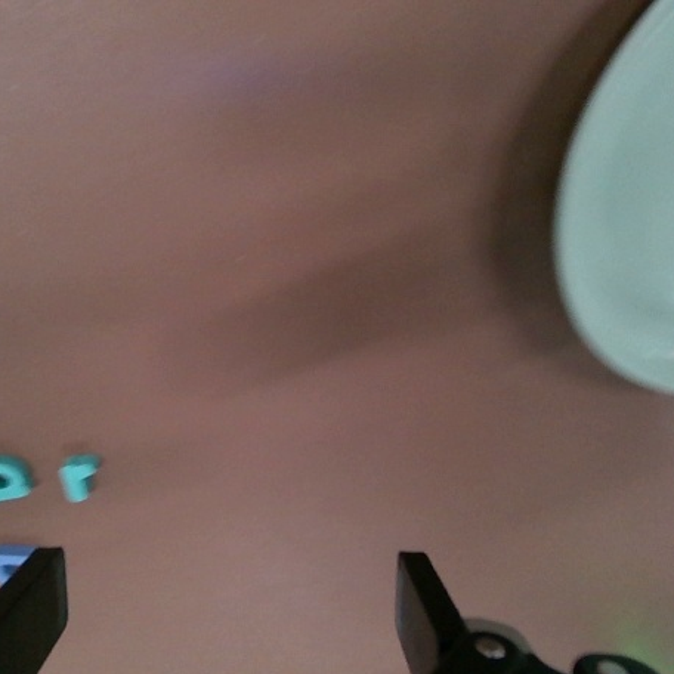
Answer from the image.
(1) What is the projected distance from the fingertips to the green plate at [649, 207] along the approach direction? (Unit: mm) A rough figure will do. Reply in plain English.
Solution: In the gripper's forward direction, the gap from the tips to the green plate at [649, 207] measures 86mm.
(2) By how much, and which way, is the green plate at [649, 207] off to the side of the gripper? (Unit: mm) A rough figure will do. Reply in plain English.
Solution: Laterally, the green plate at [649, 207] lies away from the gripper tips by 169mm to the right.
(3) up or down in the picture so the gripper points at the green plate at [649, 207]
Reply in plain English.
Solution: In image space, the end effector points at the green plate at [649, 207] after moving up.
